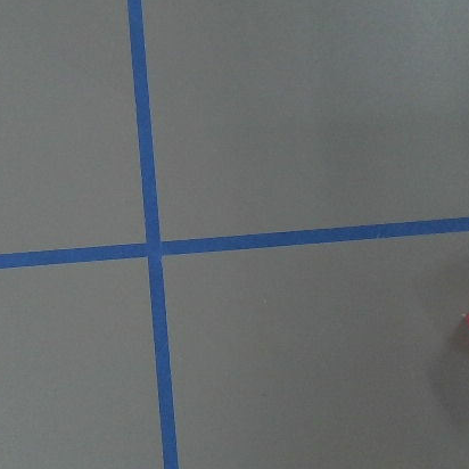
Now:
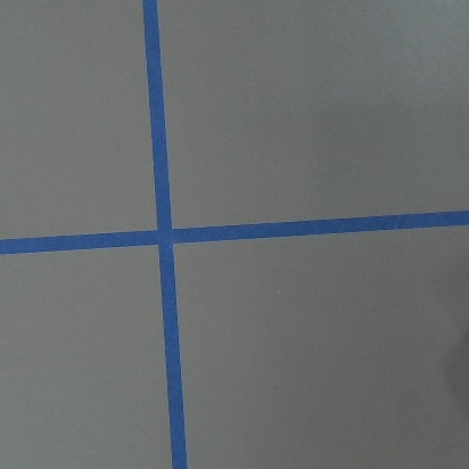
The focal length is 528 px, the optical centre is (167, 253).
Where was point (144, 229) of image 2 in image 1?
[133, 242]
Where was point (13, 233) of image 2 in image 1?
[6, 248]
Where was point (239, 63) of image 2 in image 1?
[223, 80]
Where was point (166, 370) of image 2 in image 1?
[157, 379]
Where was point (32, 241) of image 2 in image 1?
[25, 256]
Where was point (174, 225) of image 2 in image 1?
[163, 238]
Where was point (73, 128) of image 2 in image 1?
[63, 145]
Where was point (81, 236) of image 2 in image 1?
[72, 249]
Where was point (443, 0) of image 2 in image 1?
[420, 15]
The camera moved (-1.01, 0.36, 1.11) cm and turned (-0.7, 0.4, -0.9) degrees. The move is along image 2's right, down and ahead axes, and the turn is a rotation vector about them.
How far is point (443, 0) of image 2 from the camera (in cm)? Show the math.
Same point in image 1: (420, 15)
Lens distortion: small
Corrected for the turn = (420, 15) rotated by (0.7, -0.4, 0.9) degrees = (421, 12)
Shift in x = 421 - 443 = -22 px
Pixels from centre = 421 - 167 = 254 px
Depth = (focal length * move right - pixels from centre * move ahead) / shift = (528 * (-1.01) - 254 * 1.11) / (-22) = (-533.28 - 281.94) / (-22) = -815.22 / (-22) = 37.1 cm
